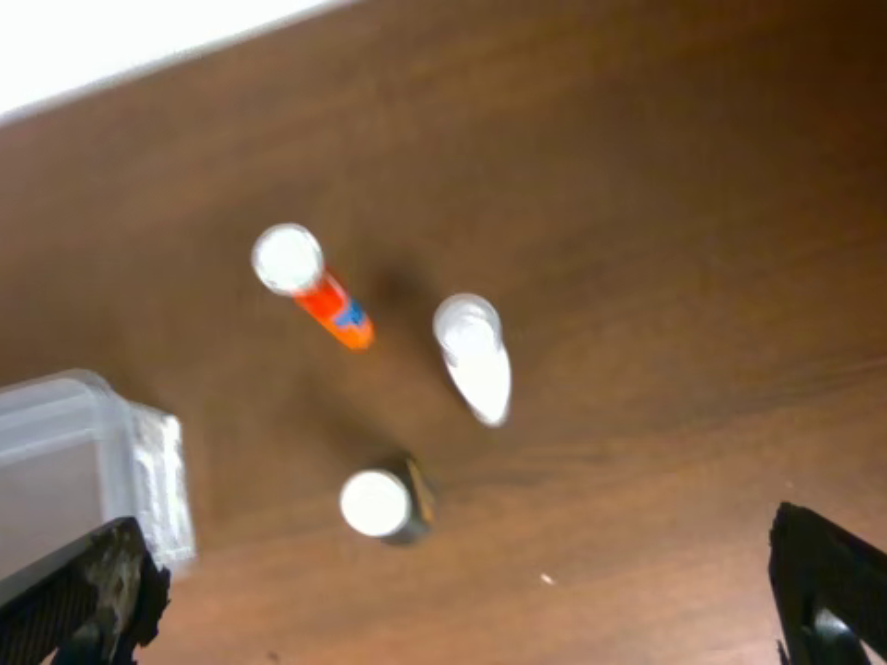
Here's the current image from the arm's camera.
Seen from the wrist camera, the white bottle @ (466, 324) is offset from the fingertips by 0.6 in to the right.
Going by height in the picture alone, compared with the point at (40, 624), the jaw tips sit higher.
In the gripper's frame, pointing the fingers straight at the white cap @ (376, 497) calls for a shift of 1.2 in to the left and 4.9 in down.
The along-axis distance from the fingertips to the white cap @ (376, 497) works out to 6.3 in.
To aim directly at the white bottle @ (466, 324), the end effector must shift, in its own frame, down.
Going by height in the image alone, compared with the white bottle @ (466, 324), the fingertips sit lower.
